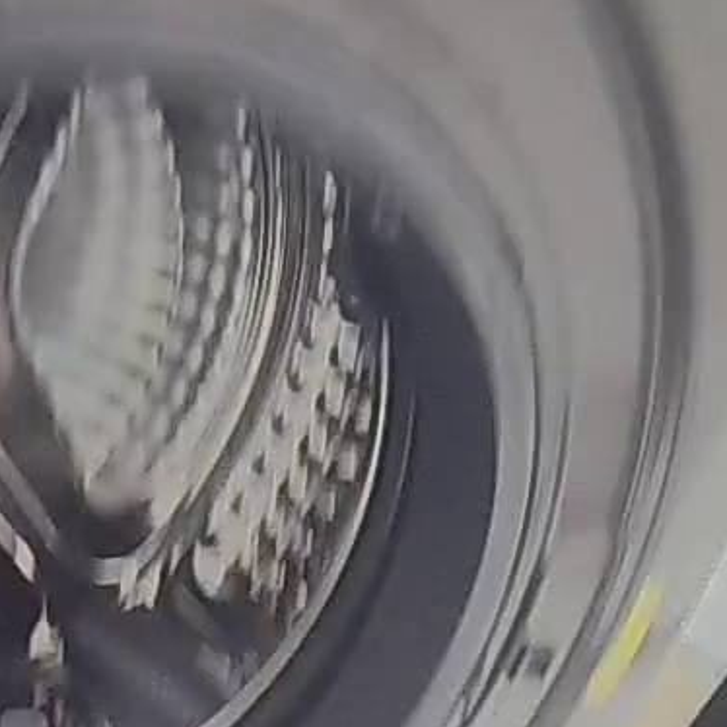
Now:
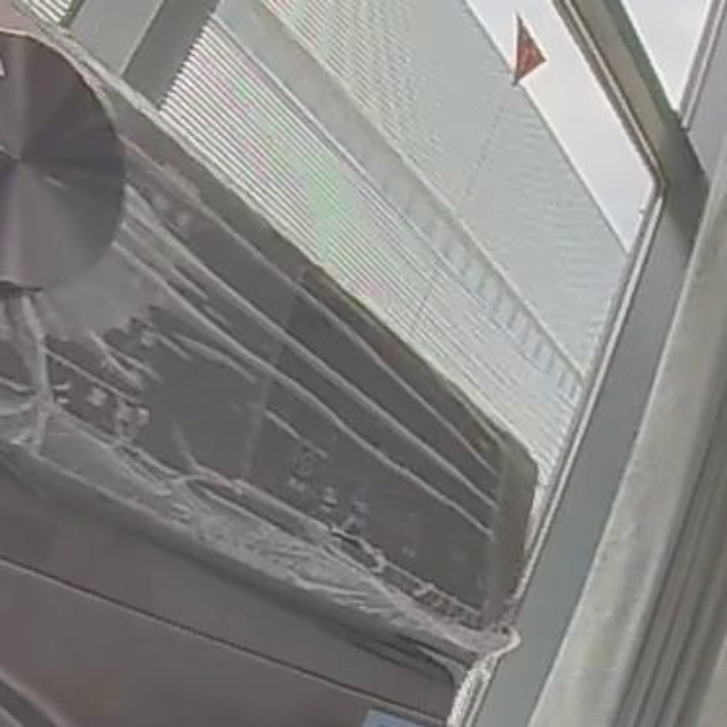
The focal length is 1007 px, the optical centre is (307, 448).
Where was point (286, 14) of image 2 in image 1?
out of view
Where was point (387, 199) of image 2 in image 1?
out of view
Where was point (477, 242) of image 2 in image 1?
out of view
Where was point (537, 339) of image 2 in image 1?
out of view
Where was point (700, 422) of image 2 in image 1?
out of view
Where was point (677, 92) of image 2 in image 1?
out of view
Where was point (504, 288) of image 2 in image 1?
out of view
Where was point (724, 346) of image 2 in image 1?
out of view
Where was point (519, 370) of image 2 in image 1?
out of view
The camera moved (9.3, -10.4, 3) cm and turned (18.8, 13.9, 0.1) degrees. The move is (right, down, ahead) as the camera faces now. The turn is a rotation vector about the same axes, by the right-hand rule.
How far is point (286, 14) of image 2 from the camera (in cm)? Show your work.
Match in image 1: out of view, so can't triangulate
Depth by eye ~ 131.3 cm
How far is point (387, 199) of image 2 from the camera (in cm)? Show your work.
Match in image 1: out of view, so can't triangulate
Depth by eye ~ 156.6 cm
